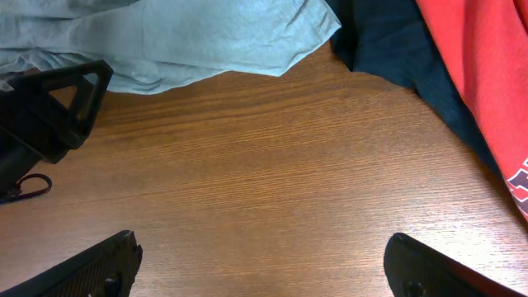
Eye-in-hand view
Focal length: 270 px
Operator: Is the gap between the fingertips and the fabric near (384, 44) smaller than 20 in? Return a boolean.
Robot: True
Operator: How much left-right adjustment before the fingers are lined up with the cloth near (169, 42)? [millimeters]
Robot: 98 mm to the left
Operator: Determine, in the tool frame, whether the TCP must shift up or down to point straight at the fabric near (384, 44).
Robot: Up
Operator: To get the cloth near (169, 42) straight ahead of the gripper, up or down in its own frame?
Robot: Up
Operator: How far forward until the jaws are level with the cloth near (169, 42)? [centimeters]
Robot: 22.6 cm
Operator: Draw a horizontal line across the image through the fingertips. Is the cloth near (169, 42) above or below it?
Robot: Above
